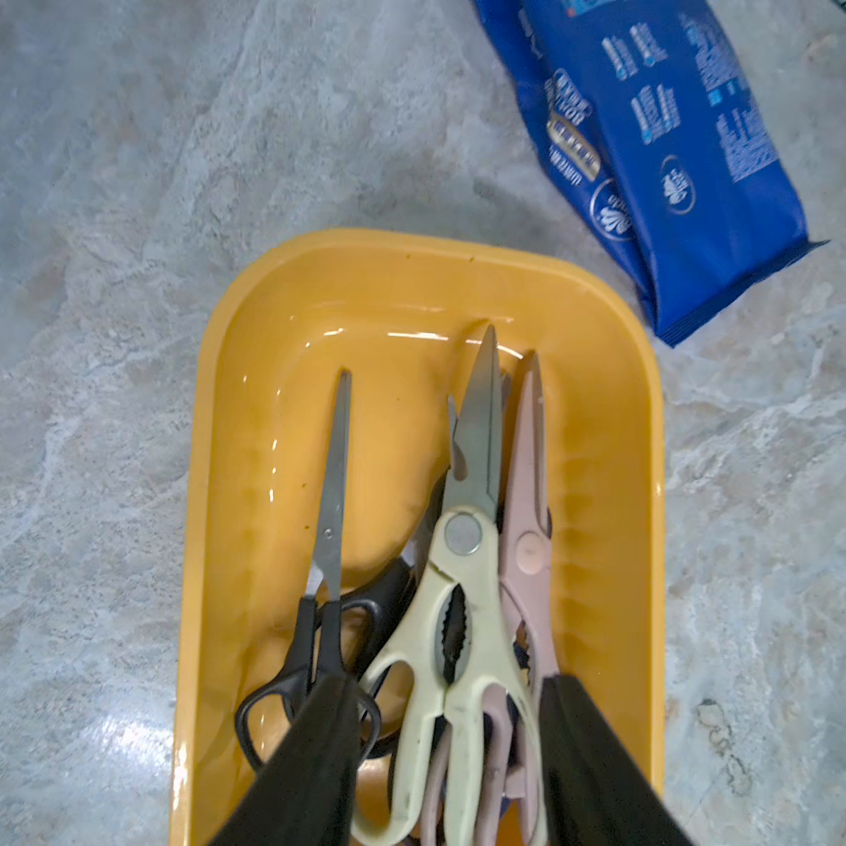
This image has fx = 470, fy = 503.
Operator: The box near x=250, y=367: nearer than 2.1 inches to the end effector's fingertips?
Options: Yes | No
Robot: No
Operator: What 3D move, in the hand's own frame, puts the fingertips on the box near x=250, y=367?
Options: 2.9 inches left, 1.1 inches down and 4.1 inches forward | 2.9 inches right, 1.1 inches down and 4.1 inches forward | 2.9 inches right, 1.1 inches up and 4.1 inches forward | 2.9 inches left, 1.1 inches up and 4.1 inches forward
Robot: 2.9 inches left, 1.1 inches up and 4.1 inches forward
